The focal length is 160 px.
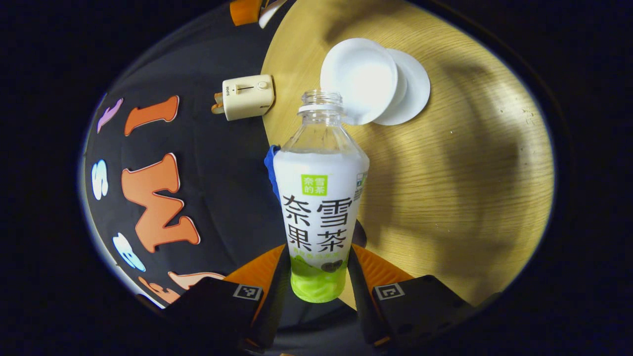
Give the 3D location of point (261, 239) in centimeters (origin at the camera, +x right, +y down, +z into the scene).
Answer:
(-21.2, 26.2, 55.4)

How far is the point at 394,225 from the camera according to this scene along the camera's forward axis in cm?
17.8

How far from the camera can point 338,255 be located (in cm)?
10.6

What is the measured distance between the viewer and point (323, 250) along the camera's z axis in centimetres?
10.0

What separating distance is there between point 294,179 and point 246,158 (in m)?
0.55

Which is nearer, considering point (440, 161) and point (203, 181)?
point (440, 161)

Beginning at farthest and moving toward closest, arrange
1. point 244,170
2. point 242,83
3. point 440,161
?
point 244,170, point 242,83, point 440,161

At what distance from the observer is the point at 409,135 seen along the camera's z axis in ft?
0.44

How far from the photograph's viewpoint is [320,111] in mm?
88

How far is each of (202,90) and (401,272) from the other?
82.7cm

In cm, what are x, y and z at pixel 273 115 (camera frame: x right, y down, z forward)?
(-14.8, -25.7, 49.6)

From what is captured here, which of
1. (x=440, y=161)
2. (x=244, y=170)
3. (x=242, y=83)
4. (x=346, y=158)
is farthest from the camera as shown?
(x=244, y=170)

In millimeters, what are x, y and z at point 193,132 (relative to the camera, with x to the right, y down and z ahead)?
(-462, -207, 441)

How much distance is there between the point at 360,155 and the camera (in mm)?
86

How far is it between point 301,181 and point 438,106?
14.0cm

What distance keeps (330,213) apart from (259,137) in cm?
60.9

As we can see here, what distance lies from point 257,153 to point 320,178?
57.3 centimetres

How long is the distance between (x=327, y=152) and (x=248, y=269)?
0.343 feet

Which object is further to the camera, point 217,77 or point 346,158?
point 217,77

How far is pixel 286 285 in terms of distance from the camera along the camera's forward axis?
94 millimetres

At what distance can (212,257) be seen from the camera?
443mm

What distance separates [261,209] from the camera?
22.51 inches
